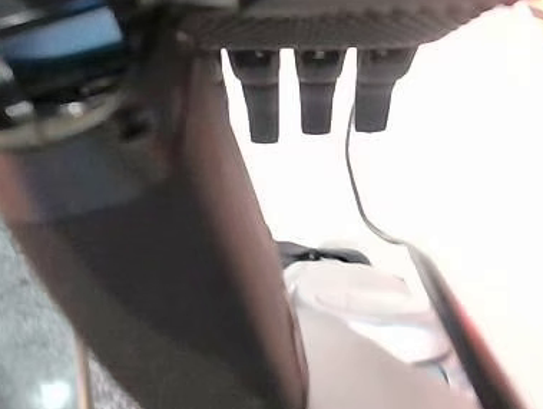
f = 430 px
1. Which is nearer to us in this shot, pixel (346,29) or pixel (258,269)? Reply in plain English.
In the depth comparison of pixel (346,29) and pixel (258,269), the closer one is pixel (346,29).
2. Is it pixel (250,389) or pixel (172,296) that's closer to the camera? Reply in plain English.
From the camera's viewpoint, the closer of pixel (250,389) and pixel (172,296) is pixel (172,296).
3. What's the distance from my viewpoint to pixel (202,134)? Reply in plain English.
Looking through the camera, pixel (202,134) is about 6.6 centimeters away.
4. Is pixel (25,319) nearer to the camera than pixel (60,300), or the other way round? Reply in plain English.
Depth-wise, of pixel (60,300) and pixel (25,319), the nearer is pixel (60,300).
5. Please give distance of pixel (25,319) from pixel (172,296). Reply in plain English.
The vector from pixel (25,319) to pixel (172,296) has a length of 62.3 centimeters.
